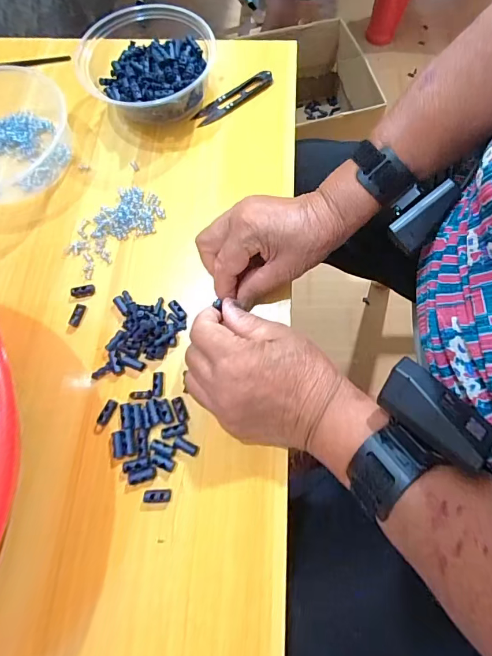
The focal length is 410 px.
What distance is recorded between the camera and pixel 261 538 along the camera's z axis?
352 millimetres

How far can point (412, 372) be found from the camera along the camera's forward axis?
26.7 cm

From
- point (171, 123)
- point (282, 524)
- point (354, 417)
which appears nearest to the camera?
point (354, 417)

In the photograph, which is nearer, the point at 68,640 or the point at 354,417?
the point at 354,417

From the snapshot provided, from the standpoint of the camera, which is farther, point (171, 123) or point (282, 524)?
point (171, 123)

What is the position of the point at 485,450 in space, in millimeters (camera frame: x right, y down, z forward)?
(142, 66, 244)

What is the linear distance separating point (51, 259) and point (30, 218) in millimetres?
50

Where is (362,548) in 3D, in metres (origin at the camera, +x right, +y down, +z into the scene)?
(0.098, 0.161, 0.366)

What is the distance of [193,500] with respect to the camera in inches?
14.09

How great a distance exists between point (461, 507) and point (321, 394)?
106 millimetres

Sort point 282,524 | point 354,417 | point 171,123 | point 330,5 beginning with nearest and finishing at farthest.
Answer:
point 354,417, point 282,524, point 171,123, point 330,5

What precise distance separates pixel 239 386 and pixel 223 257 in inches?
3.87

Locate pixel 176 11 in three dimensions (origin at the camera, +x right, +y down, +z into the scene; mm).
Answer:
(-75, -332, 372)

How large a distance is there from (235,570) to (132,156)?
36.8cm

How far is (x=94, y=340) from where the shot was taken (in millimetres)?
389

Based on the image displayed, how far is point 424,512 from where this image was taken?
10.17 inches

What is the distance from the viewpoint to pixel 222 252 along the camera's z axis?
328 mm

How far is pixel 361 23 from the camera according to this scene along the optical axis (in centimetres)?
97.8

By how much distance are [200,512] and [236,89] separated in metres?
0.395

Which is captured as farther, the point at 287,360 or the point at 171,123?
the point at 171,123

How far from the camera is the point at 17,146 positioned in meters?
0.429

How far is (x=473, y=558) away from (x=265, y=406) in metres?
0.145

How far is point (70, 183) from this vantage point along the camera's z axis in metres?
0.420
